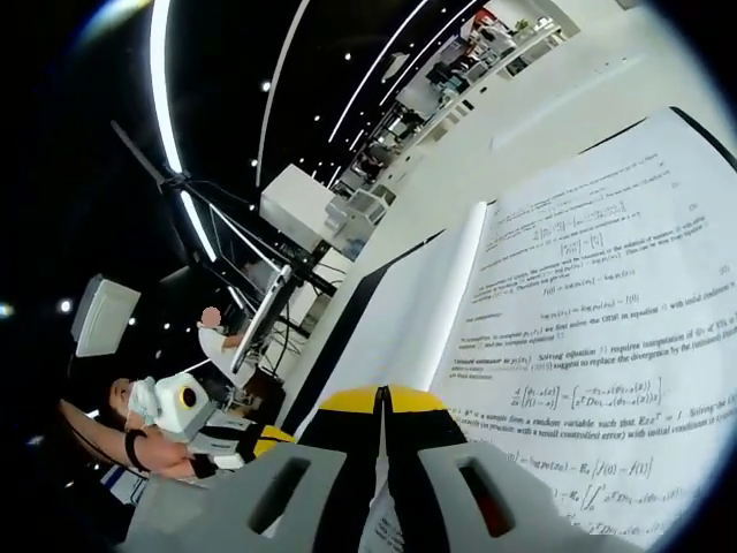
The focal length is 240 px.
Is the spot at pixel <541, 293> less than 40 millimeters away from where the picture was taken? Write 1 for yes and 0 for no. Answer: 0
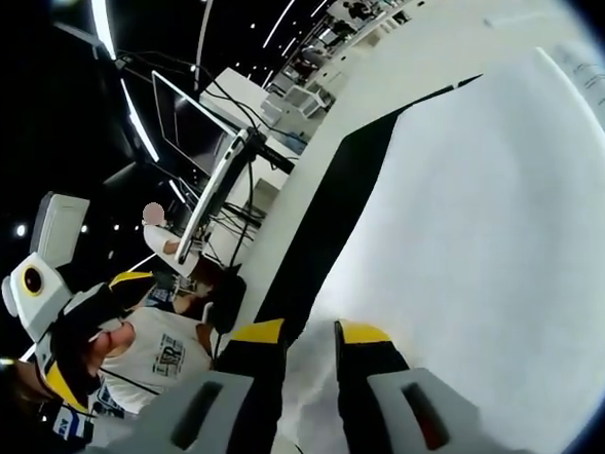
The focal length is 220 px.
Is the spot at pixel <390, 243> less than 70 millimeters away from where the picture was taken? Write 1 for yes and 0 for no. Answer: 0
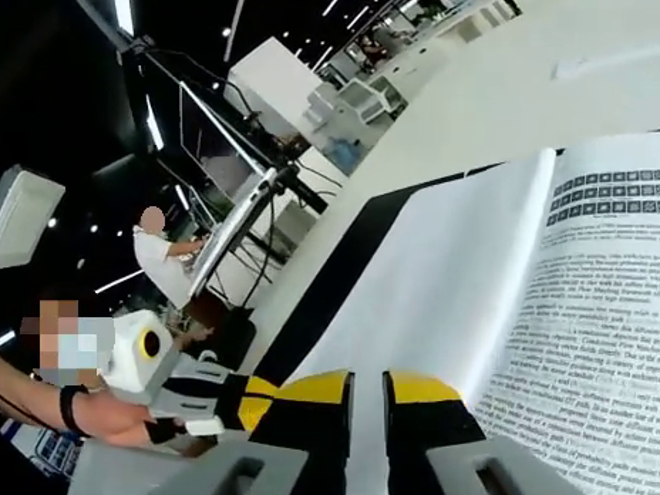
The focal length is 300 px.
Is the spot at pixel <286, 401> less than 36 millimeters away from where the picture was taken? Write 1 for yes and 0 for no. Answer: 0
